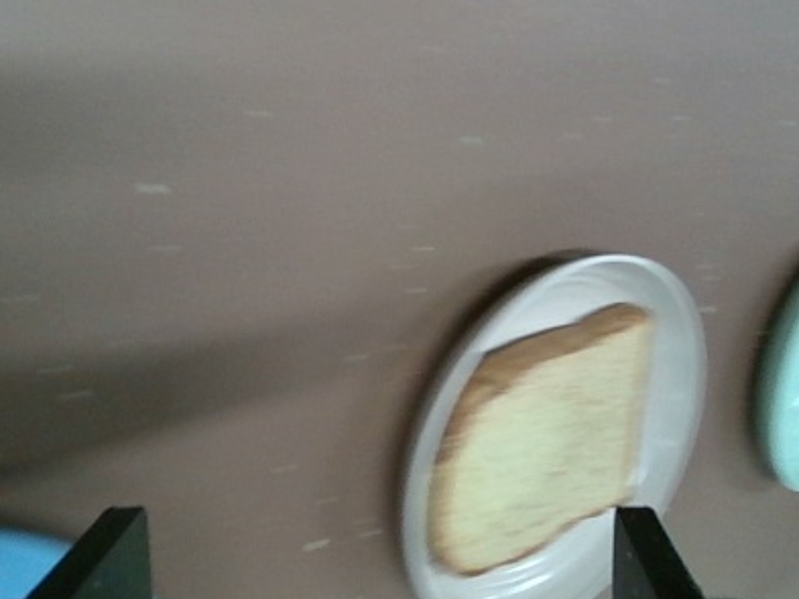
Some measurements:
(1) For alignment with the toast at (547, 439), would you move the gripper left or right? Format: JSON
Solution: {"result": "right"}
(2) Along the direction of approach, how far does the toast at (547, 439) lie ahead of the tips in cm? No need to be exact. Format: JSON
Solution: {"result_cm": 23}
